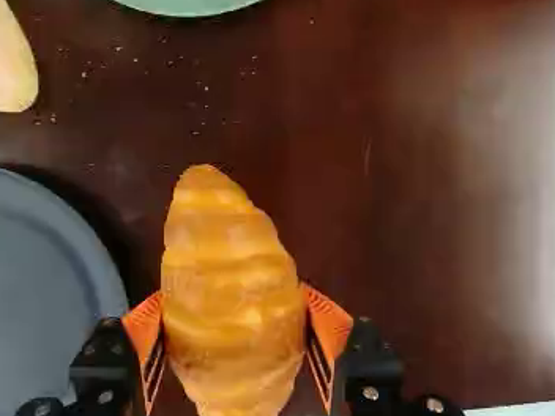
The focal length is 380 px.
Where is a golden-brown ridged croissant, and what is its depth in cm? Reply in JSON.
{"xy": [232, 303], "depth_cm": 15.2}
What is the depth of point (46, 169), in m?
0.303
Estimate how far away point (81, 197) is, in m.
0.306
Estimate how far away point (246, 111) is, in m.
0.284
